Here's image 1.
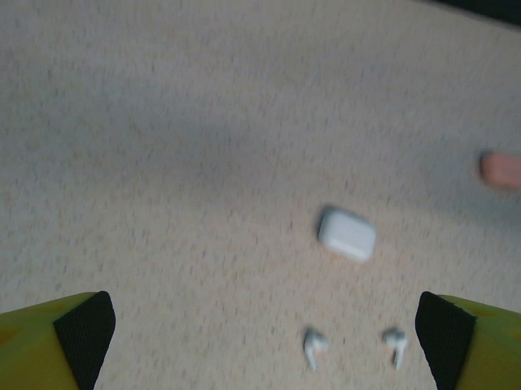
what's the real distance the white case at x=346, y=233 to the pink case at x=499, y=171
Looks like 242 millimetres.

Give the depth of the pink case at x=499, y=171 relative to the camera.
That's 402 millimetres.

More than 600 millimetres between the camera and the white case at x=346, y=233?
Nope.

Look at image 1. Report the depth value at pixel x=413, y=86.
Roughly 442 millimetres from the viewpoint.

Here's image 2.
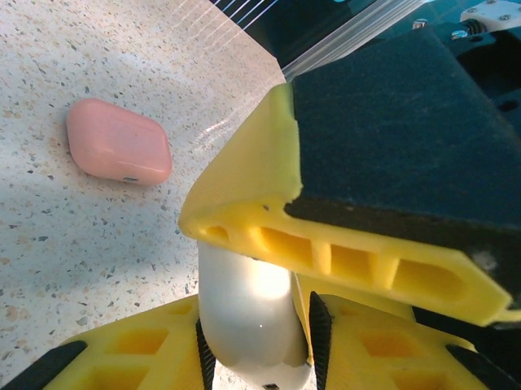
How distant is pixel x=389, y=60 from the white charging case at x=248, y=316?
roughly 56 millimetres

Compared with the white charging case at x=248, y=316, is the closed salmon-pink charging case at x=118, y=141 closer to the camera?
Nope.

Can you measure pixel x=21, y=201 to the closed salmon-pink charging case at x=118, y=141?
About 53 millimetres.

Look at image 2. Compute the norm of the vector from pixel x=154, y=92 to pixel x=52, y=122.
Roughly 97 millimetres in a straight line.

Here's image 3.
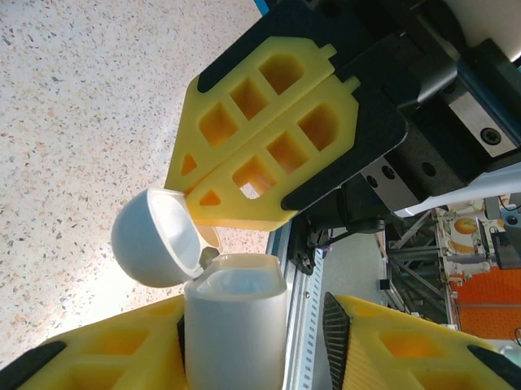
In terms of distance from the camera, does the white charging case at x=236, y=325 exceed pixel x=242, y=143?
Nope.

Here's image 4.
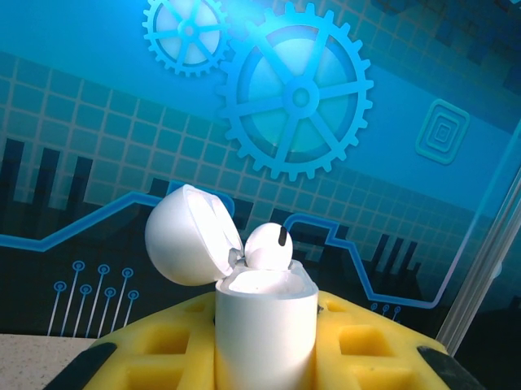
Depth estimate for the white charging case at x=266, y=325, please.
56 millimetres or so.

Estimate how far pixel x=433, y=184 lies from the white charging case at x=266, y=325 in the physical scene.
Straight line: 729 millimetres.

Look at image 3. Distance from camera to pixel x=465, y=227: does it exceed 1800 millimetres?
Yep.

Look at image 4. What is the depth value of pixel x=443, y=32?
About 590 millimetres.

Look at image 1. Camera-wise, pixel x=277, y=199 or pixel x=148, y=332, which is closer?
Going with pixel x=148, y=332.

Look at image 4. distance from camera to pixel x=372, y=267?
692 millimetres from the camera.

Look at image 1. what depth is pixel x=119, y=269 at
Pixel x=119, y=269 sits about 284 millimetres away.

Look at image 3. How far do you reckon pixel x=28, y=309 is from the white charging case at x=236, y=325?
I'd say 184 millimetres.

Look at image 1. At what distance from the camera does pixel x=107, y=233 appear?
291 millimetres, roughly.

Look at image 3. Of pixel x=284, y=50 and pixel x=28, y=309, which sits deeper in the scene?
Pixel x=28, y=309 sits farther back.

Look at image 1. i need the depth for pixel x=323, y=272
About 326 millimetres.

